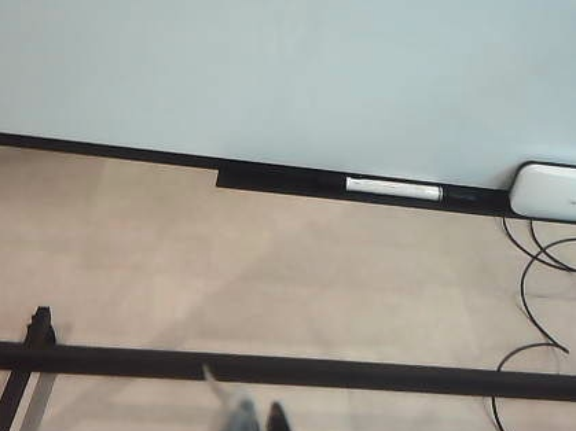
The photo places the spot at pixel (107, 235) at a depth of 152 cm.
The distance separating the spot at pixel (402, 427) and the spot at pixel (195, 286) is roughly 54 cm.
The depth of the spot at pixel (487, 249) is 163 cm.
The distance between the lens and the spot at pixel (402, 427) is 123 cm.
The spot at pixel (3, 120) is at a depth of 64 cm.
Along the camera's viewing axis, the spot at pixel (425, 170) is 67 cm out.
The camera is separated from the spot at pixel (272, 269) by 150 cm.
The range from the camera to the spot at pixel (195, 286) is 143 cm.
